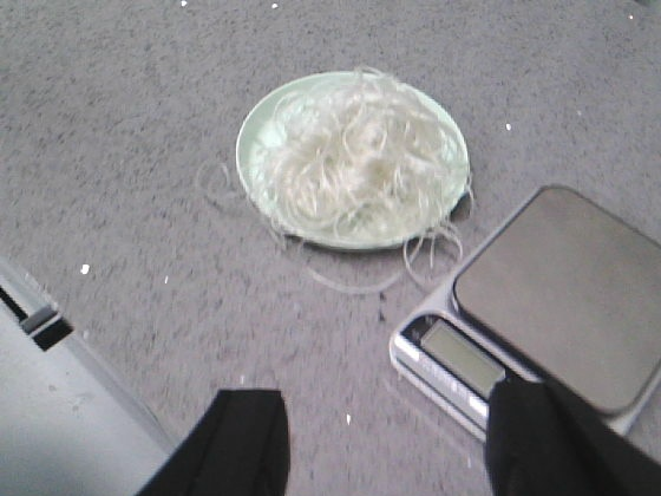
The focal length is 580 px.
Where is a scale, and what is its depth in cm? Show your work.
Location: (570, 298)
Edges: (459, 268), (649, 395)
Size in the image = sqrt((649 - 459)**2 + (395 - 268)**2) = 229 px
Physical size ~ 14.3 cm
Distance from the camera = focal length * physical size / size in the image = 580 * 14.3 / 229 = 36.2 cm
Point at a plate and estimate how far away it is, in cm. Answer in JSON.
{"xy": [257, 135], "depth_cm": 47.4}
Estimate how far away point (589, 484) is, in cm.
8.5
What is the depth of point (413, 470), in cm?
35.8
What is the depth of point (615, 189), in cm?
49.6
